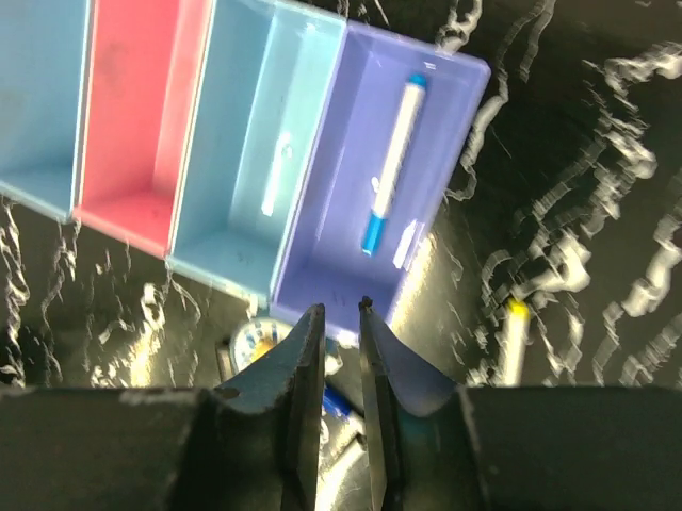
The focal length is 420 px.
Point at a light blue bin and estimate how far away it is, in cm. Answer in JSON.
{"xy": [273, 50], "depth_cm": 28.5}
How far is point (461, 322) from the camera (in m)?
0.32
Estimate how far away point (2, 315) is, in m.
0.44
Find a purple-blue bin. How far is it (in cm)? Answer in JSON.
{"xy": [327, 270], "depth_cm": 31.8}
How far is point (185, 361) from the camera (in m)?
0.40
